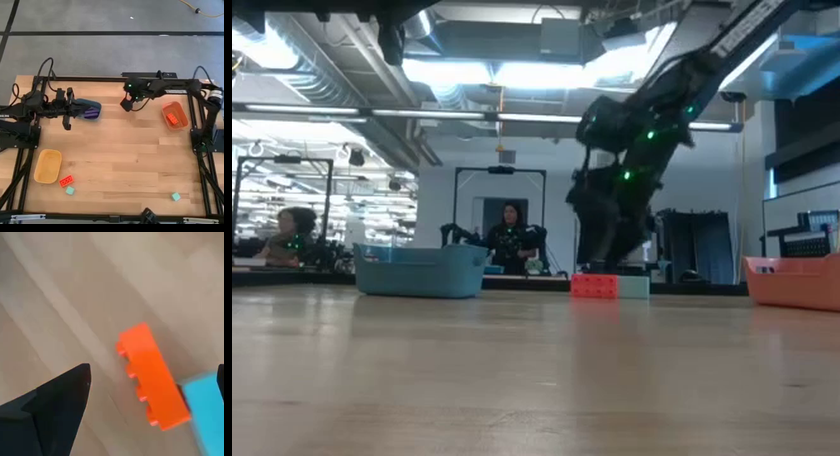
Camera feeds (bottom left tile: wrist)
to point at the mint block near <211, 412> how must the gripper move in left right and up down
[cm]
3.7 centimeters right, 2.5 centimeters down
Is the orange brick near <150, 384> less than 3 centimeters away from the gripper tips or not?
yes
